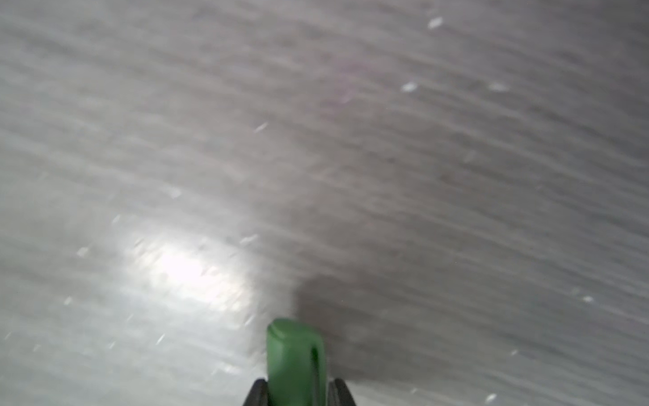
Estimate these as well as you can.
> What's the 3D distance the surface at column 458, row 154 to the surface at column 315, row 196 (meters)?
Roughly 0.040 m in a straight line.
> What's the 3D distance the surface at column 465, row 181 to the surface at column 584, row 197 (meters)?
Roughly 0.031 m in a straight line.
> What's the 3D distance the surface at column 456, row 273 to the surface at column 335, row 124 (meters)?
Roughly 0.054 m in a straight line.
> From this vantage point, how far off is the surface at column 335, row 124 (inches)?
It's about 3.3 in away.
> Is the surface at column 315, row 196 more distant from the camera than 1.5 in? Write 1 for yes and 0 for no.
1
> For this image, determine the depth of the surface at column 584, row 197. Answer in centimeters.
That's 8.5 cm.
